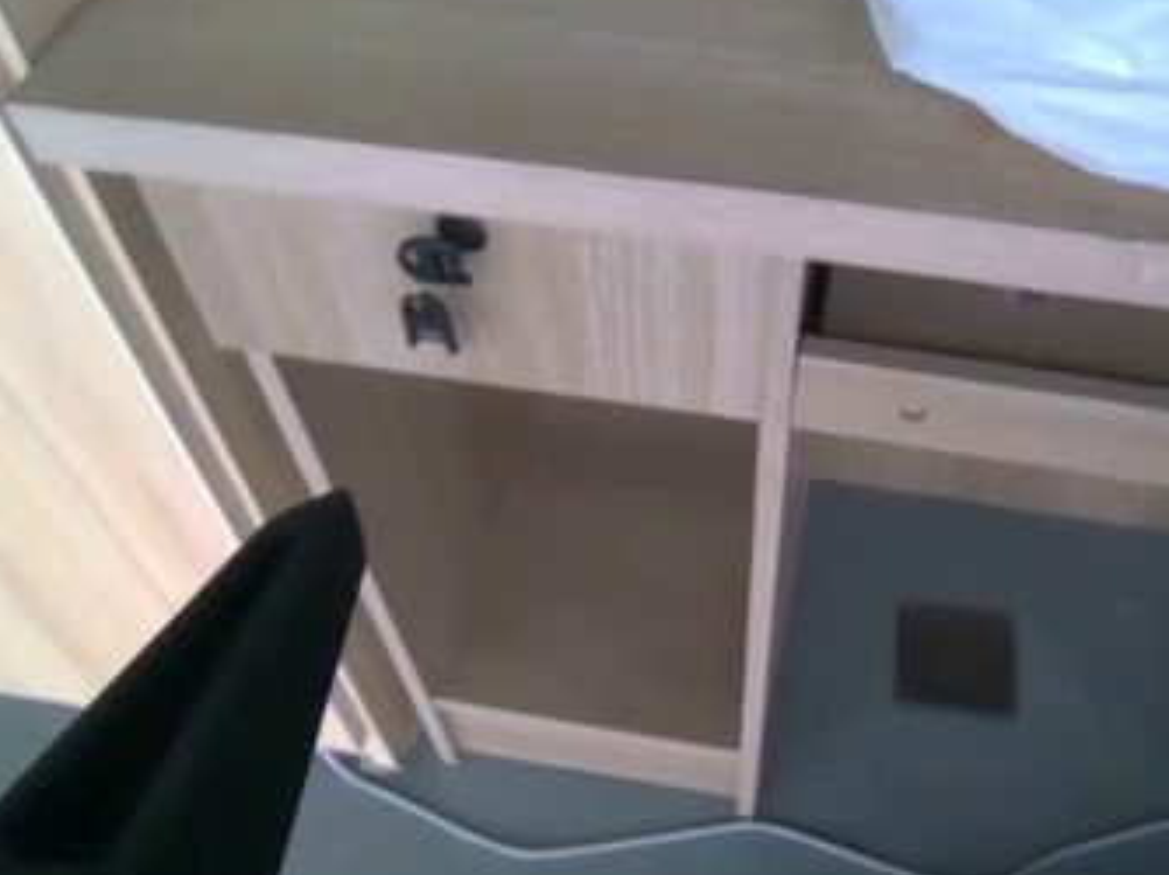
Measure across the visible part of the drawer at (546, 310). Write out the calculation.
Real size ≈ 26.6 cm
Endpoints: (180, 263), (791, 342)
Size in pixels = √((791 − 180)² + (342 − 263)²) = 616 px
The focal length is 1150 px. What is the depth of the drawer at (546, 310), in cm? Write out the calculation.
Distance from the camera = focal length × real size / size in pixels = 1150 × 26.6 / 616 = 49.7 cm
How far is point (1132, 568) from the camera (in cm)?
108.3
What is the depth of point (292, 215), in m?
0.453
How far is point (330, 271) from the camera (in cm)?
47.7
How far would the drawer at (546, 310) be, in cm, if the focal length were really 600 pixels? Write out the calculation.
Distance from the camera = focal length × real size / size in pixels = 600 × 26.6 / 616 = 25.9 cm
